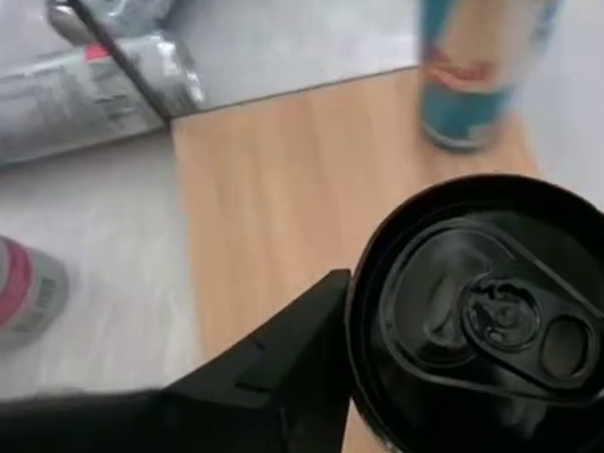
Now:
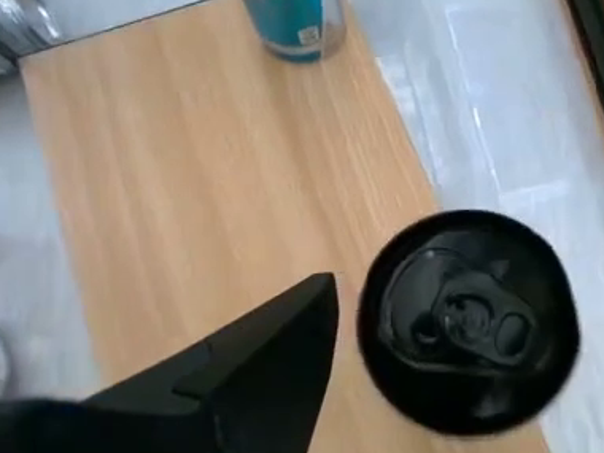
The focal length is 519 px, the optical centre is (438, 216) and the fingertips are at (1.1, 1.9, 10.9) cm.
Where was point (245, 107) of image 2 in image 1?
[392, 183]
